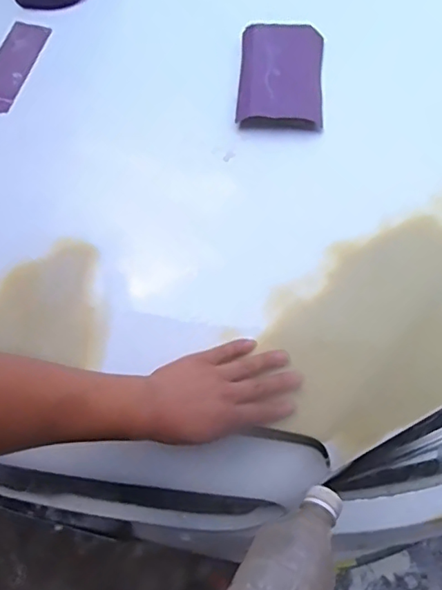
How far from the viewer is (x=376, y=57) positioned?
0.841 meters

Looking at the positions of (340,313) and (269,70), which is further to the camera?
(269,70)

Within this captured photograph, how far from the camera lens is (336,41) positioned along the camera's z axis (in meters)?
0.834

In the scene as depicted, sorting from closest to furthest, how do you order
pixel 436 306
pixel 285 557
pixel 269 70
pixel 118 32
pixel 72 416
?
pixel 285 557 → pixel 72 416 → pixel 436 306 → pixel 269 70 → pixel 118 32

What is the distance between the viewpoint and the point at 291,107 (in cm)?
63.3

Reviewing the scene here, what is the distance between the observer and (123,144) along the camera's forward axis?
0.783 m

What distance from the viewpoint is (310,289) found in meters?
0.570

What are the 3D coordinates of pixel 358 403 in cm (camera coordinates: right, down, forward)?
(15.3, 12.1, 56.4)

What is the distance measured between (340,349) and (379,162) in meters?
0.460

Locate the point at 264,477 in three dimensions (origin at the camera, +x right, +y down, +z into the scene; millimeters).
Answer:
(55, 233, 646)

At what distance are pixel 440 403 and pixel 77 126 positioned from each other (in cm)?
59.9

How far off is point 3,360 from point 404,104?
0.749 metres

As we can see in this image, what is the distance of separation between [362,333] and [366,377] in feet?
0.161

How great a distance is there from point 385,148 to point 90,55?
490 mm

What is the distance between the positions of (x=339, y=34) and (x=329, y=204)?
0.870 feet

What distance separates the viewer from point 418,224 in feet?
1.863

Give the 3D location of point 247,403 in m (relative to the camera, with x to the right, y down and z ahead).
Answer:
(0.027, 0.109, 0.511)

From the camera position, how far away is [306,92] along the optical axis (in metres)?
0.631

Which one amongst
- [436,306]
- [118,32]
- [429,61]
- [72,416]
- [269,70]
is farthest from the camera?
[429,61]

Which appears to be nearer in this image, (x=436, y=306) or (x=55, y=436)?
(x=55, y=436)

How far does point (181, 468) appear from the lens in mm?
653

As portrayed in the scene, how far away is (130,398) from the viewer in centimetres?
45.3
